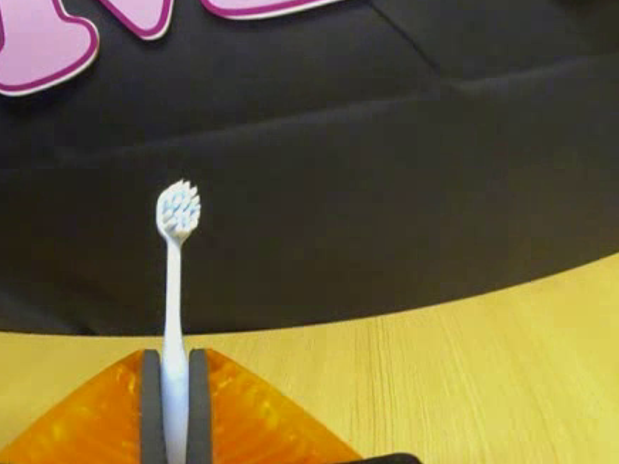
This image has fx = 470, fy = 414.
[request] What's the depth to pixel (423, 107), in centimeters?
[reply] 34
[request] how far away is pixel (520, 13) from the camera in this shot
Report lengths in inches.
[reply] 12
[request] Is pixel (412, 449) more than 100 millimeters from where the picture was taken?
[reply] Yes
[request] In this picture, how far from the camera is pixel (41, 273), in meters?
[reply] 0.44
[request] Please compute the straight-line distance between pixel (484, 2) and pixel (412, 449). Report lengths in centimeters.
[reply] 36
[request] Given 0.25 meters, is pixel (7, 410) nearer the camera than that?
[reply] No
